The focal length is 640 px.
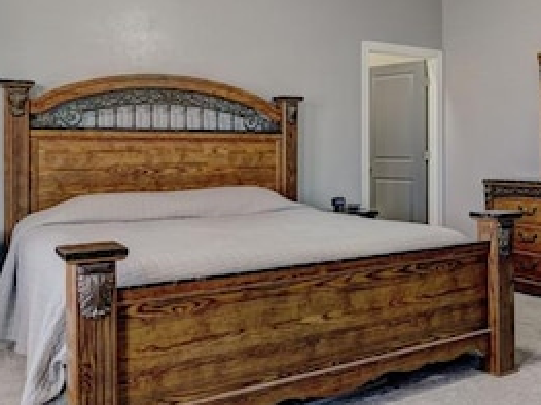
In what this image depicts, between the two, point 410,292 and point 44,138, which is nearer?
point 410,292

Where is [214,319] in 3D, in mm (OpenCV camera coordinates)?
(-187, 421, 2387)

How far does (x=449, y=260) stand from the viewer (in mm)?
2904

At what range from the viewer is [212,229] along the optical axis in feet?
11.4

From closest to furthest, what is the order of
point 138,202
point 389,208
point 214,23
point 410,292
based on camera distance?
point 410,292
point 138,202
point 214,23
point 389,208

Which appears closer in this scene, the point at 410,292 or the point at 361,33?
the point at 410,292

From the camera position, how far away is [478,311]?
300 centimetres

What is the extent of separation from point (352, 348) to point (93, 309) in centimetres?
109

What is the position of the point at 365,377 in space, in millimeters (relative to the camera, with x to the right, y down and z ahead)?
(410, 731, 2686)

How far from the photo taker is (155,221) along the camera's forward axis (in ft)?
12.9

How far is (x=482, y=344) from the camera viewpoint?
3.00m

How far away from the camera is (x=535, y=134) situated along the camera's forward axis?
4.92m

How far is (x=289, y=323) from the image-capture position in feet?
8.32

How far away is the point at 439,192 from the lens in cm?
590

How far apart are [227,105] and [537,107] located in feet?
8.15

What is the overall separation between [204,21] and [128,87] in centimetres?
81

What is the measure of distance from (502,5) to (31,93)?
3742mm

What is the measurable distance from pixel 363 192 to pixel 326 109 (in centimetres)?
78

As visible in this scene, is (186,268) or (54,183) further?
(54,183)

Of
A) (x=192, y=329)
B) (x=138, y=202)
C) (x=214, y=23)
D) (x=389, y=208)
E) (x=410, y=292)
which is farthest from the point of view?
(x=389, y=208)

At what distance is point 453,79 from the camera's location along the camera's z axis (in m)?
5.73

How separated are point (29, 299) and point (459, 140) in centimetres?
401

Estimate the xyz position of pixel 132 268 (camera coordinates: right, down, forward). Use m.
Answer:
(-0.45, 0.22, 2.26)
